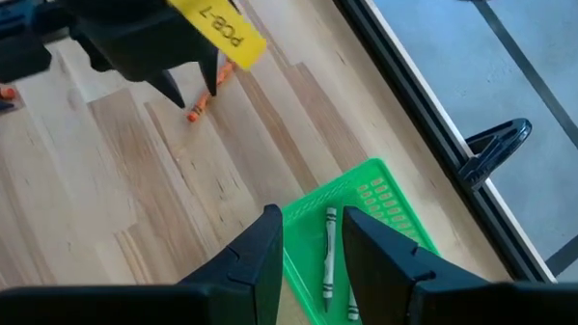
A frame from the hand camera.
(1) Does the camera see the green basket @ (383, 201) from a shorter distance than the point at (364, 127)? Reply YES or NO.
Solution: YES.
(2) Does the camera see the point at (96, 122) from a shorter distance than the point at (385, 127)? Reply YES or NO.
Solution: YES.
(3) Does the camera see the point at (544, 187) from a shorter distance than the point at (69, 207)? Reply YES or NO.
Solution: NO.
